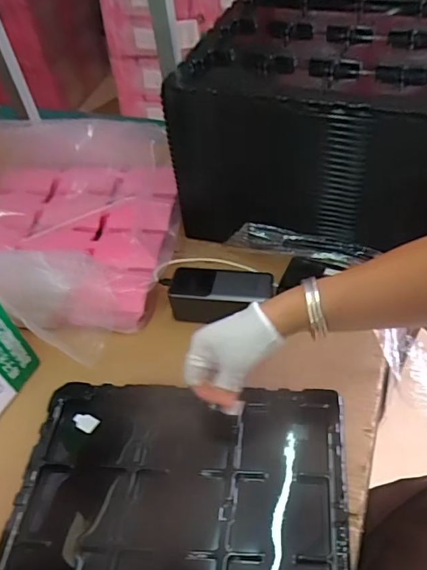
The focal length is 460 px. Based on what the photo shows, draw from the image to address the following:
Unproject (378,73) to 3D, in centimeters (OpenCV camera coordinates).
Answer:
(20.4, -24.5, 61.3)

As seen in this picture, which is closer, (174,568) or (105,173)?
(174,568)

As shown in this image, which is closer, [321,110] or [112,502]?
[112,502]

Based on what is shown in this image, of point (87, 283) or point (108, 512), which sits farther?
point (87, 283)

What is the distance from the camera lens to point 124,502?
439mm

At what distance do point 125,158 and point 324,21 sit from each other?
14.78 inches

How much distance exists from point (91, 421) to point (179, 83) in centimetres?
41.3

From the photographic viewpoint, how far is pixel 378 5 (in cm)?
77.9

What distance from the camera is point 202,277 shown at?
2.009ft

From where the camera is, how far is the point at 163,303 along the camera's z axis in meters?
0.63

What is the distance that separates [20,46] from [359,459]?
2554 millimetres

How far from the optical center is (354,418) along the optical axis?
484 mm

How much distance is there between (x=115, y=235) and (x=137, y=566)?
0.46 metres

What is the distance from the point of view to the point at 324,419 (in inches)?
18.75

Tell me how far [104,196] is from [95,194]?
16 millimetres

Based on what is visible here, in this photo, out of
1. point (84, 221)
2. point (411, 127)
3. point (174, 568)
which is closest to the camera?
point (174, 568)

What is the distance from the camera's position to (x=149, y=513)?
430 mm

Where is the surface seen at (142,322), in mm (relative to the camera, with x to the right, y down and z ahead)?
(-90, 55, 610)

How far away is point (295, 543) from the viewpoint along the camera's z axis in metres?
0.39

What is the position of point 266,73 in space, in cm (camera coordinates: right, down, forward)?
(6.8, -24.7, 62.9)

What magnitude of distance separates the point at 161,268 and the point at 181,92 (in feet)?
0.67

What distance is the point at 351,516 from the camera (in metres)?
0.41

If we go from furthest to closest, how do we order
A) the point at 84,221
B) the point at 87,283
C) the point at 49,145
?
1. the point at 49,145
2. the point at 84,221
3. the point at 87,283
